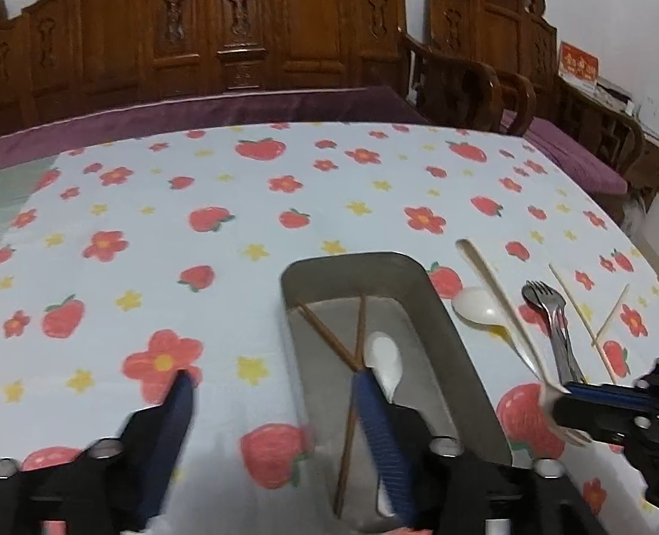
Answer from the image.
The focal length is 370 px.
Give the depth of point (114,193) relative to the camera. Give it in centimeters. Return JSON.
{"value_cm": 43.5}

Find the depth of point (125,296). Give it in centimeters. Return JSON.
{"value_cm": 30.9}

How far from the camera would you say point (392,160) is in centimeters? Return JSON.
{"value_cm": 56.1}

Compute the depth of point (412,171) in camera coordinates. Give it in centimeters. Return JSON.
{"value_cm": 54.2}

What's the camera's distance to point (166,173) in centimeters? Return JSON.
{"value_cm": 47.8}

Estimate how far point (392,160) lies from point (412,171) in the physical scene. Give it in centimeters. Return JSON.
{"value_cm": 3.9}

